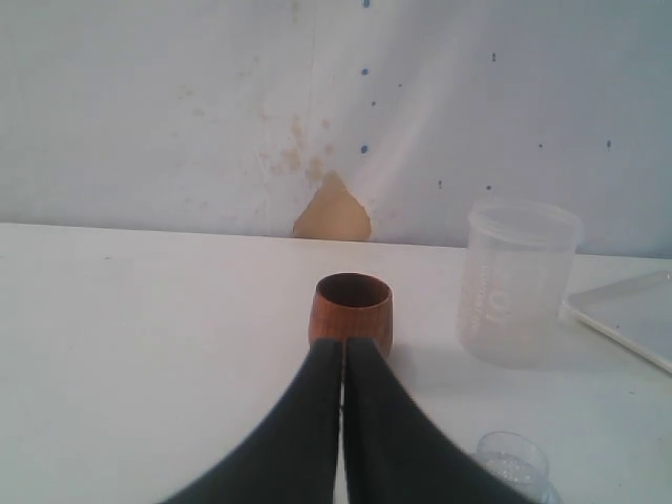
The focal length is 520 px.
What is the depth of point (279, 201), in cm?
74.1
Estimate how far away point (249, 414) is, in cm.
40.5
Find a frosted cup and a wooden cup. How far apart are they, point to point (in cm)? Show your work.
Frosted cup: at (523, 242), depth ≈ 44.0 cm
Wooden cup: at (341, 314), depth ≈ 42.0 cm
Gap in the image plane ≈ 16.5 cm
Depth gap = 44.0 - 42.0 = 2.0 cm
Distance = √(gap in the image plane² + depth gap²) = √(16.5² + 2.0²) = 16.6 cm
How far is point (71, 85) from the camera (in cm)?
68.0
